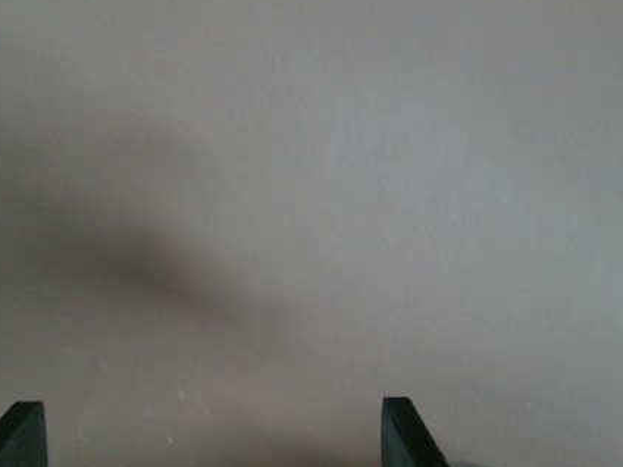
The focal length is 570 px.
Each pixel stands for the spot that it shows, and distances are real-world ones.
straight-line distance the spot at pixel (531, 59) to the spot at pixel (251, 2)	5.1 inches
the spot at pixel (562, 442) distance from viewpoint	12.1 inches
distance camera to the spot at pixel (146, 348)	10.1 inches
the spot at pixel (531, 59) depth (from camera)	10.4 inches
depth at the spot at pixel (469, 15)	10.0 inches
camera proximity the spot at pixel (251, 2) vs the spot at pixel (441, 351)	the spot at pixel (251, 2)
